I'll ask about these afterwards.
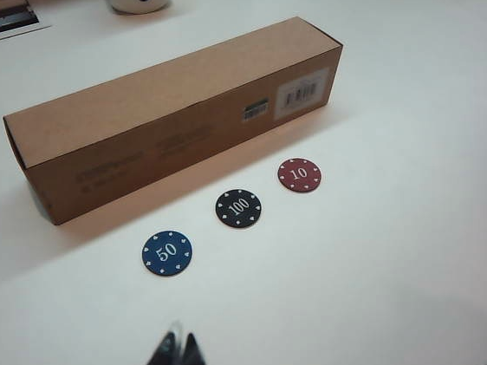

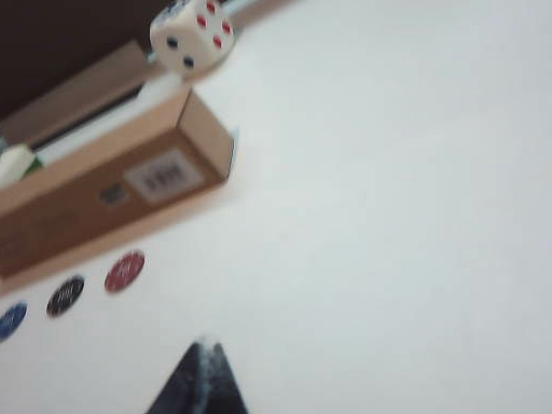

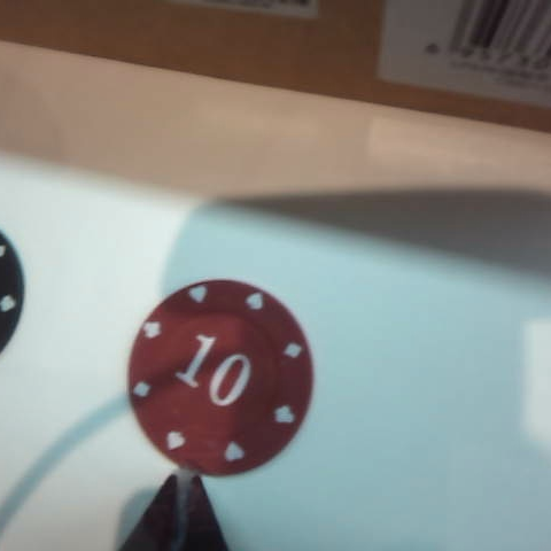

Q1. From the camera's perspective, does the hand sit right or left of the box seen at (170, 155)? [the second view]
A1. Right

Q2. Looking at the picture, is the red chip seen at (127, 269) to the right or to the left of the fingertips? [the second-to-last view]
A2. Left

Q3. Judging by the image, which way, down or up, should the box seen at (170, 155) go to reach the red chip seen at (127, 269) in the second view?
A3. Down

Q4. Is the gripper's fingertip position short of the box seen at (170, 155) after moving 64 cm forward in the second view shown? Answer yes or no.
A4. No

